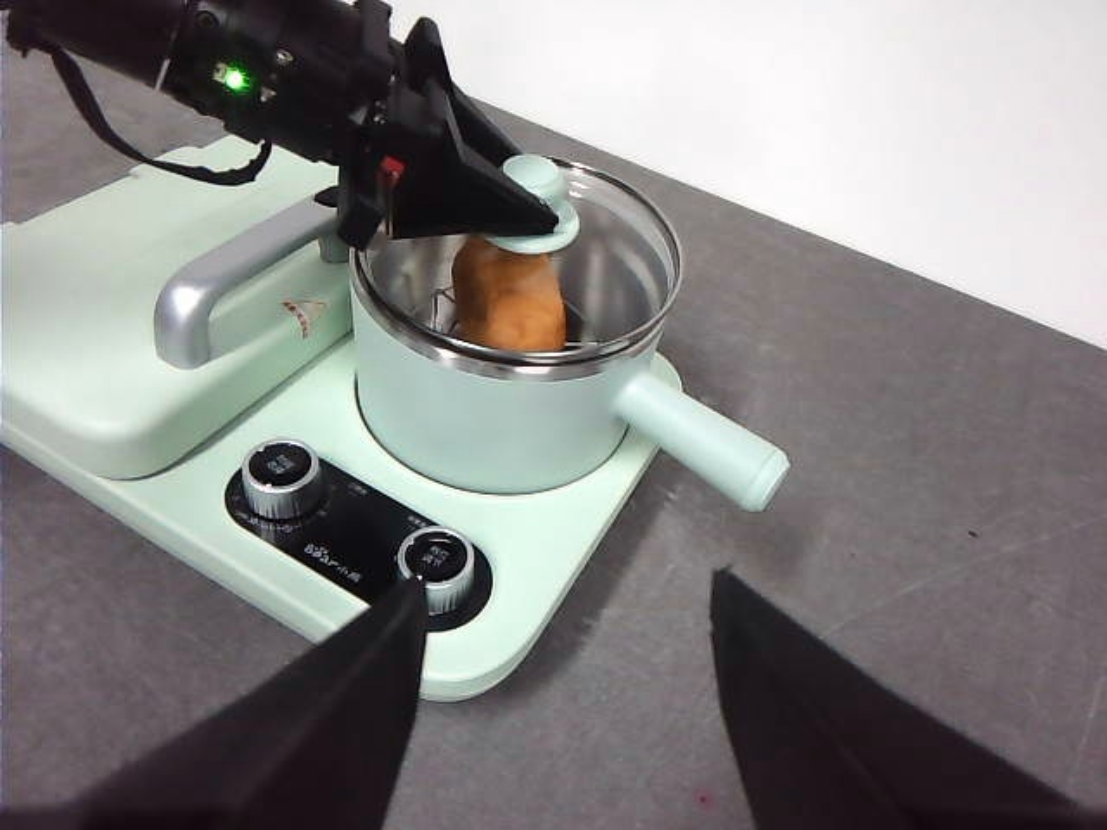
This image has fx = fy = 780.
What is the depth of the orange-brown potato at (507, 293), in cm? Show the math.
True span ≈ 5.3 cm
Edges: (455, 293), (559, 293)
Apparent span = 559 - 455 = 104 px
Distance from the camera = focal length · true span / apparent span = 780 · 5.3 / 104 = 39.8 cm
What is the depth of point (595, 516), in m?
0.390
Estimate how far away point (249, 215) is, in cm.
45.9
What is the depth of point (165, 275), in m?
0.409
